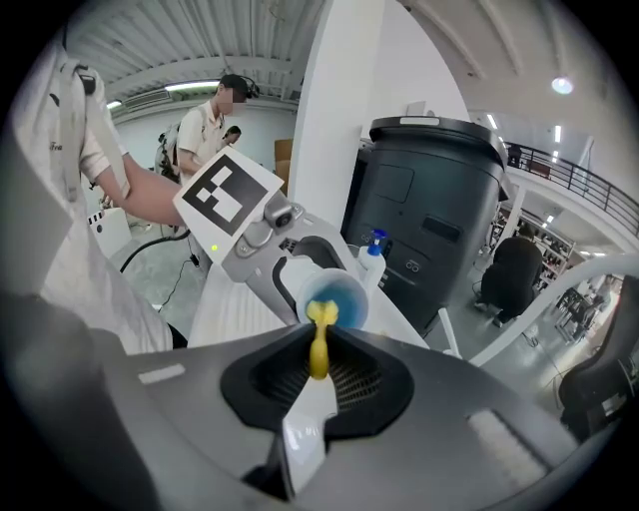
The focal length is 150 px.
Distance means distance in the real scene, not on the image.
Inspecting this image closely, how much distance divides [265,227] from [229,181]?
0.051 meters

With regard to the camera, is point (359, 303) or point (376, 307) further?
point (376, 307)

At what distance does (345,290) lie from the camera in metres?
0.167

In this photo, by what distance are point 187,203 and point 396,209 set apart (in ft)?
1.868

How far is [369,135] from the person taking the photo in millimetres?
513

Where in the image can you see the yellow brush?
(318, 343)

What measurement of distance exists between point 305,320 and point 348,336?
67 millimetres

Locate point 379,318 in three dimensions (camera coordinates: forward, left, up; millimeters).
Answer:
(344, -141, -169)

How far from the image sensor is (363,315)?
151mm

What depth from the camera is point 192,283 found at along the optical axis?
1.192 metres

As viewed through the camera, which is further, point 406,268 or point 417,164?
point 406,268

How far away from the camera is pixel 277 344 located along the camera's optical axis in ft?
0.226

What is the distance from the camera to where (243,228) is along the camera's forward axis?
0.112 m

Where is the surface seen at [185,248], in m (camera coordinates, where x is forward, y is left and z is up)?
(1.411, 1.633, 0.038)

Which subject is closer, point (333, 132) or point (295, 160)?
point (333, 132)

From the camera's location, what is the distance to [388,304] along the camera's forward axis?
36.9cm

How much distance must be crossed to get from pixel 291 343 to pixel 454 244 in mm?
525

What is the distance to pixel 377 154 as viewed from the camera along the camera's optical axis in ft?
1.739
